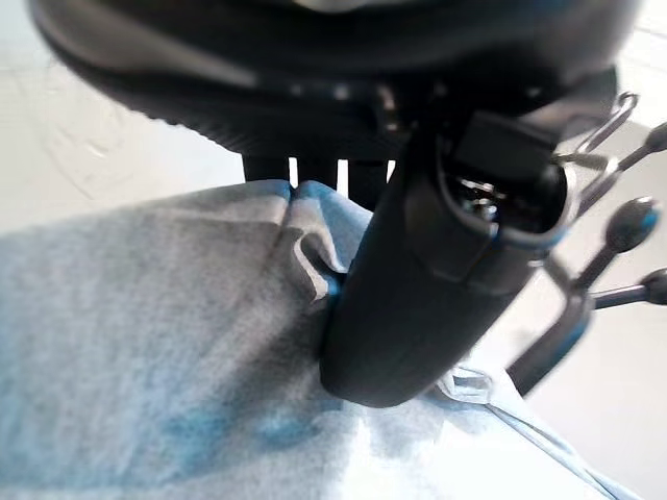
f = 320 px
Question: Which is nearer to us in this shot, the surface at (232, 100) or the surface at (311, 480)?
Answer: The surface at (232, 100)

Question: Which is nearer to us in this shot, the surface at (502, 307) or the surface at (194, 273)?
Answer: The surface at (502, 307)

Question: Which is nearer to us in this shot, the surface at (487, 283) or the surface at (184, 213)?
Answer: The surface at (487, 283)

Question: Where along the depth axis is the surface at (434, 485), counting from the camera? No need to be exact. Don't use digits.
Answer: One hundred twenty-one millimetres

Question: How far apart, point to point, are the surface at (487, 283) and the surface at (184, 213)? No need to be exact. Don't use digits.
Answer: Ninety-seven millimetres

